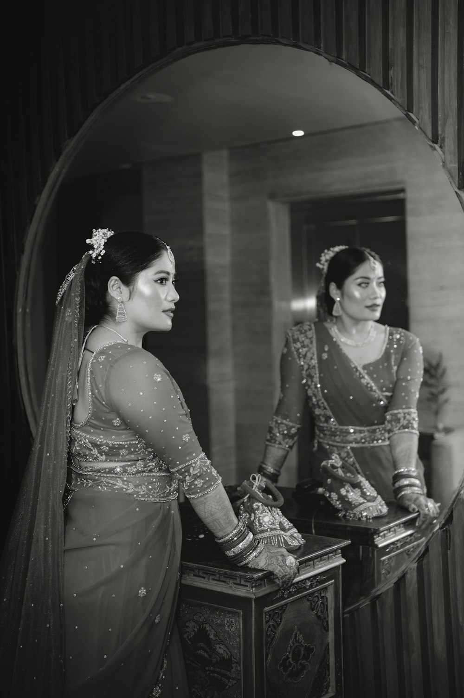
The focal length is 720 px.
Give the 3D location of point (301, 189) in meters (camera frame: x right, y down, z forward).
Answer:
(0.22, -0.50, 2.26)

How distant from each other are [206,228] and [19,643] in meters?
1.37

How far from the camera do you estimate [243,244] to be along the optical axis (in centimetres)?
238

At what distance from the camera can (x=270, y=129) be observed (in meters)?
2.30

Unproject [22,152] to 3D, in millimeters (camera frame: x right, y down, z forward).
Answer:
(-810, -761, 2785)

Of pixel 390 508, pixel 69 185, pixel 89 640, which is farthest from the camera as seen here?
pixel 69 185

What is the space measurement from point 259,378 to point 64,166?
1.09 metres

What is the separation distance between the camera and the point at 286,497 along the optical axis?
7.70 feet

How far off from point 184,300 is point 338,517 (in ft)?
2.89

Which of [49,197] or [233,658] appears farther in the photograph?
[49,197]

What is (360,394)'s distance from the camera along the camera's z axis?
2.26 metres

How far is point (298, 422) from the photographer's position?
92.4 inches

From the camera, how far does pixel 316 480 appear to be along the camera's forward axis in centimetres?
231

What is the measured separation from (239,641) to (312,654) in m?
0.27

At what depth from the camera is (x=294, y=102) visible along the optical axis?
2227 millimetres

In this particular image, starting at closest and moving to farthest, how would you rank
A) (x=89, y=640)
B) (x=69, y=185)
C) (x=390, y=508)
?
(x=89, y=640) < (x=390, y=508) < (x=69, y=185)

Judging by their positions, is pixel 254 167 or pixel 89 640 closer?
pixel 89 640

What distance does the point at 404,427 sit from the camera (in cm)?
211

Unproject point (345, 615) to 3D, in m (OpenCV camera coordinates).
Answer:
(0.33, 0.78, 2.11)

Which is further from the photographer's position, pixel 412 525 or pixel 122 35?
pixel 122 35

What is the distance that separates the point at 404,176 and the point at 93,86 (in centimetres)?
123

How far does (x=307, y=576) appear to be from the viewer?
1894 millimetres

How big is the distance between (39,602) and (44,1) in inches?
84.9
